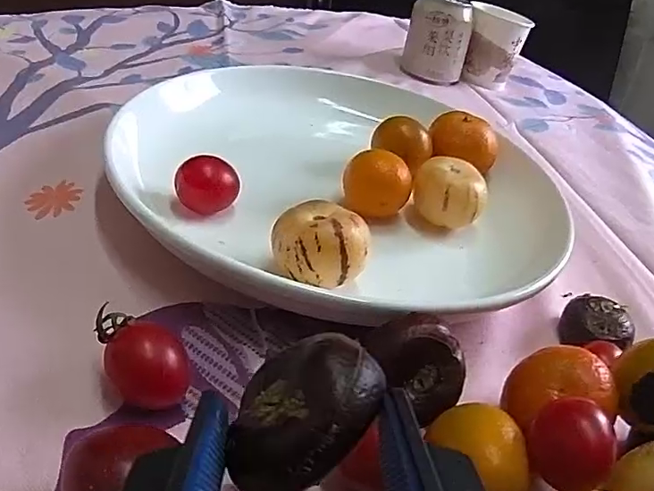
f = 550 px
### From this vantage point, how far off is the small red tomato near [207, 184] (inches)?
Somewhere near 10.1 in.

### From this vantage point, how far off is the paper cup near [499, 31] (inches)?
Somewhere near 20.0 in.

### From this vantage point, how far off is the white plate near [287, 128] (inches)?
Somewhere near 14.2 in.

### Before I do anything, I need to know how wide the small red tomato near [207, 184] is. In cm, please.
Close to 3.0 cm.

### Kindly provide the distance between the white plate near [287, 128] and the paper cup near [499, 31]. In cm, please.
Somewhere around 30.2 cm.

